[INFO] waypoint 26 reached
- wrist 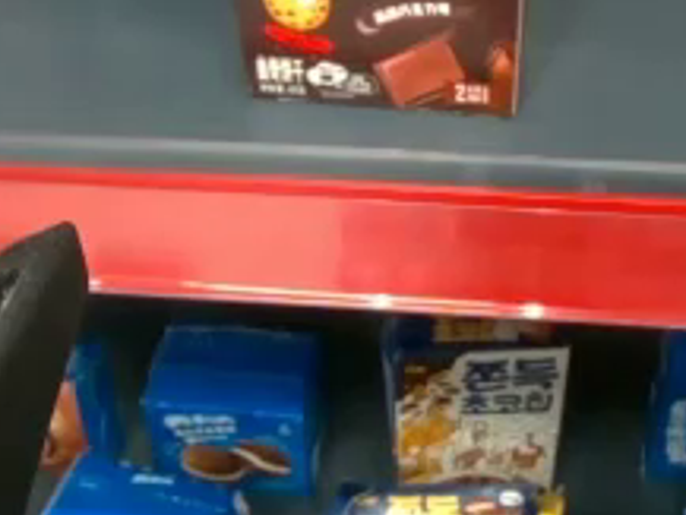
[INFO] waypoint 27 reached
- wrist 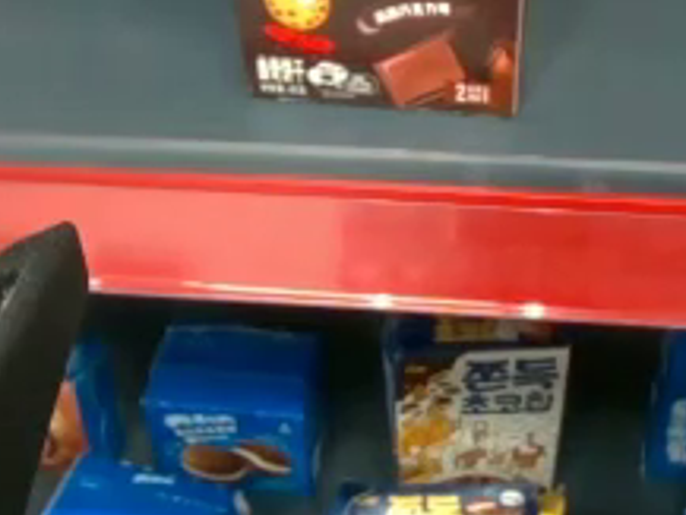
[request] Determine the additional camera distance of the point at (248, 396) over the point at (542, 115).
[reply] Roughly 13.2 in.
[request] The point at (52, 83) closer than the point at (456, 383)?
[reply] Yes.
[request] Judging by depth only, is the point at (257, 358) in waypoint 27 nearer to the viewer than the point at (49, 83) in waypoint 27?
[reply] No.
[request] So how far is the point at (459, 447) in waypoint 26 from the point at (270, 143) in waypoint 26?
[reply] Roughly 14.5 in.
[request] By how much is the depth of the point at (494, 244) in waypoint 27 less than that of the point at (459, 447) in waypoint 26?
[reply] 13.0 in.
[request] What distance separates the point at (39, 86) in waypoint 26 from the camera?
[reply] Roughly 14.2 in.
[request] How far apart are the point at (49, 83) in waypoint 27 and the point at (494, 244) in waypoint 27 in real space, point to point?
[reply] Roughly 6.4 in.
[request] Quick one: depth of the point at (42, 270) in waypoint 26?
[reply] Roughly 4.7 in.
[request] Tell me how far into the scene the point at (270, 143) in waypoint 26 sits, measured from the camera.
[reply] Roughly 13.0 in.
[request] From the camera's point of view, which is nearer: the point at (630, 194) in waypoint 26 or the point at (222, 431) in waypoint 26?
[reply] The point at (630, 194) in waypoint 26.
